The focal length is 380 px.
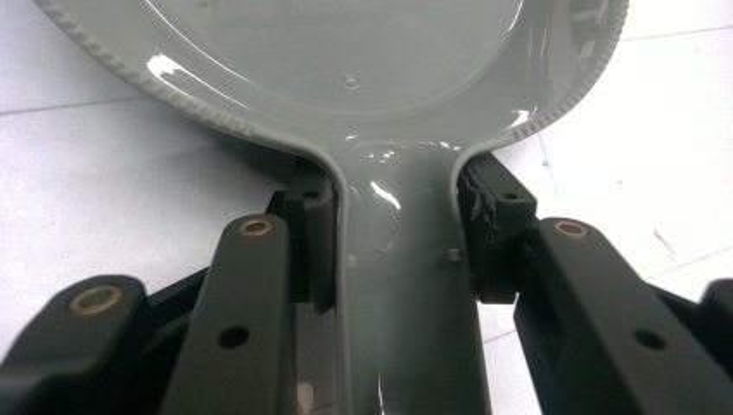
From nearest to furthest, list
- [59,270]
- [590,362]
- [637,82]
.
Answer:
[590,362], [59,270], [637,82]

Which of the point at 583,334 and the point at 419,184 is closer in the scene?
the point at 583,334

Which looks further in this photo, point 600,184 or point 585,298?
point 600,184

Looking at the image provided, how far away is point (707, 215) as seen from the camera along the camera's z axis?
148 millimetres

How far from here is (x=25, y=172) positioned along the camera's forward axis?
92 millimetres

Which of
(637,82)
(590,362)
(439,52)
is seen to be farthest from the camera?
(637,82)

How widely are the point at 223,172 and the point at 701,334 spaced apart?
0.364 ft

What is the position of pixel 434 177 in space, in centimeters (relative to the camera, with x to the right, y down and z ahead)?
(1.7, -0.8, 9.6)

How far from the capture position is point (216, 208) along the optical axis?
10.2 cm

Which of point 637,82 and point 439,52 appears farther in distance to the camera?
point 637,82

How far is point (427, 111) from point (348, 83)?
0.025m

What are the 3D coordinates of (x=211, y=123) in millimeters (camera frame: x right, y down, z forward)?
(-33, -18, 81)

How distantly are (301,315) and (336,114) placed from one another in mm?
57

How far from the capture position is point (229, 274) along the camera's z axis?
6.4 cm

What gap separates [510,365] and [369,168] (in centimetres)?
7.7

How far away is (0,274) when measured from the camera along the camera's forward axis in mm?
87

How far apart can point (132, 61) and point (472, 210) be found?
81 millimetres

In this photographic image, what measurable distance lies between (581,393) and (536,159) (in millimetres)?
90

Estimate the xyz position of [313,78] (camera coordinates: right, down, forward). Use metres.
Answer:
(-0.016, -0.038, 0.110)

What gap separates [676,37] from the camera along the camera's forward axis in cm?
15.9

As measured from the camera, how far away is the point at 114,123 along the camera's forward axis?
0.099 m

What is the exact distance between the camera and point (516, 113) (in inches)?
4.18

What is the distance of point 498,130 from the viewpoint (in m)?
0.101
